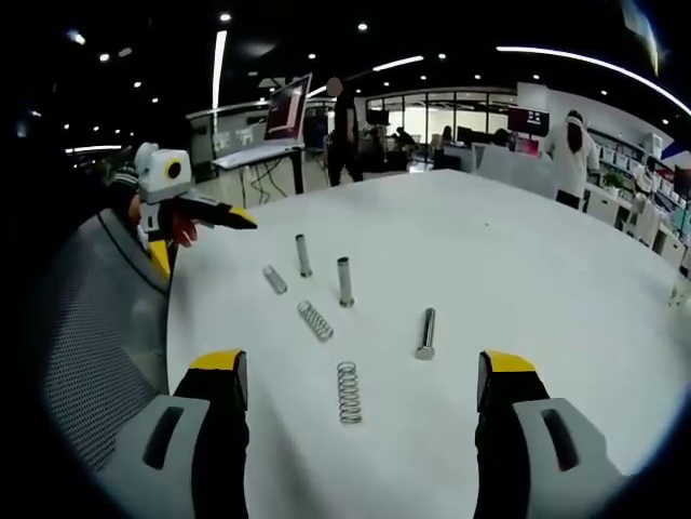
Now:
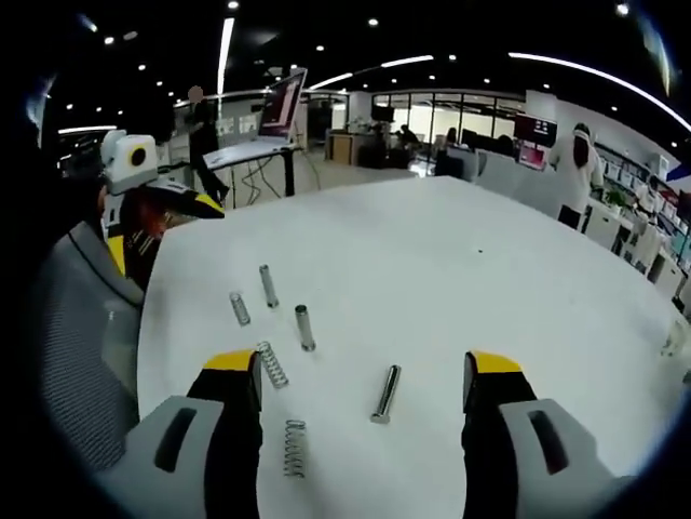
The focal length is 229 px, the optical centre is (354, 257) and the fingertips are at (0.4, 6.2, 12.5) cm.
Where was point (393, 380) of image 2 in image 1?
[430, 321]
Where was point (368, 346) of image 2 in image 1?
[401, 298]
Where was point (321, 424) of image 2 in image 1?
[370, 365]
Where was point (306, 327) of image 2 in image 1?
[346, 281]
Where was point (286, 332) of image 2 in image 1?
[323, 294]
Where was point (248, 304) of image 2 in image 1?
[283, 275]
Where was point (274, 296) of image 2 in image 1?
[308, 266]
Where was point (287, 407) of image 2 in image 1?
[335, 354]
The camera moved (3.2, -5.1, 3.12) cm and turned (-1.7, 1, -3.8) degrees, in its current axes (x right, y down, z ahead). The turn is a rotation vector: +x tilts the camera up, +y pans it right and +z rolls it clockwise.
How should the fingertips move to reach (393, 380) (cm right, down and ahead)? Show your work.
In image 1: (430, 321)
Lens distortion: too large to triangulate
Depth by eye ≈ 18.6 cm
Right of the camera ≈ 3.6 cm
Down from the camera ≈ 11.3 cm
From the fingertips = (right, down, depth) − fingertips = (3.6, 11.3, 18.6) − (0.4, 6.2, 12.5) = (3.2, 5.1, 6.1) cm
Is that point where the fingertips would close? no
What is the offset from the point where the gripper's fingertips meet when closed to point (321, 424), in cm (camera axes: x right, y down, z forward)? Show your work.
In image 1: (370, 365)
Lens distortion: too large to triangulate
Depth by eye ≈ 15.4 cm
Right of the camera ≈ -2.8 cm
Down from the camera ≈ 14.1 cm
From the fingertips = (right, down, depth) − fingertips = (-2.8, 14.1, 15.4) − (0.4, 6.2, 12.5) = (-3.2, 7.9, 2.9) cm
Is that point where the fingertips would close? no
